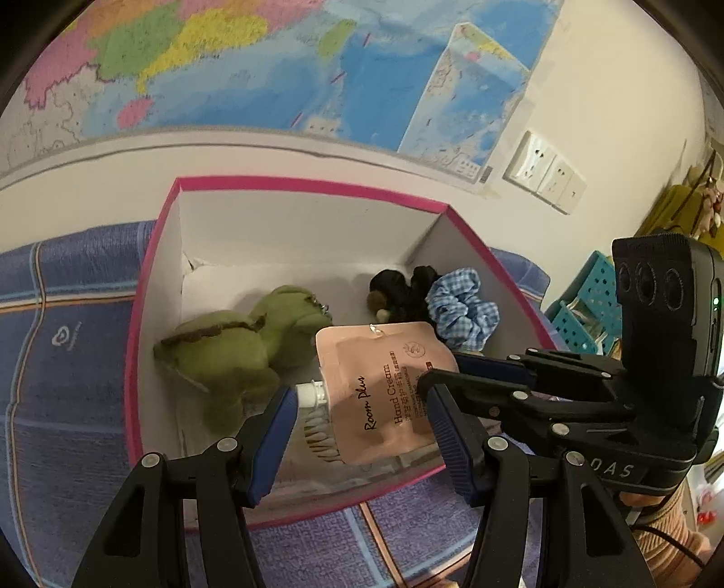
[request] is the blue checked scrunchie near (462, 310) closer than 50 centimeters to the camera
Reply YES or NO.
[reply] YES
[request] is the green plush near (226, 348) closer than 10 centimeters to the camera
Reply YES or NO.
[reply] NO
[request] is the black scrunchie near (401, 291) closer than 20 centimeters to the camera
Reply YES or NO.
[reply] NO
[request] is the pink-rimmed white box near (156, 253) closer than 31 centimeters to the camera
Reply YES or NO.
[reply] YES
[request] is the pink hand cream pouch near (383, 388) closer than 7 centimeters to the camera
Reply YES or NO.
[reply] NO
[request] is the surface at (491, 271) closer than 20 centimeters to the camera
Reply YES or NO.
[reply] NO
